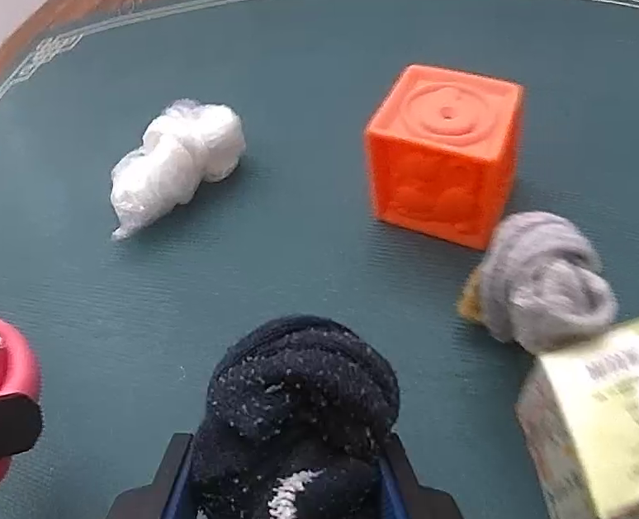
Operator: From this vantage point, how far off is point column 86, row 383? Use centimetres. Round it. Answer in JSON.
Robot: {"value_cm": 21}
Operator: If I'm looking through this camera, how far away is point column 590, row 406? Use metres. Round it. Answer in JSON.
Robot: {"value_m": 0.12}
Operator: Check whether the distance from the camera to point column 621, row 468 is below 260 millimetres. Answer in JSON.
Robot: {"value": true}
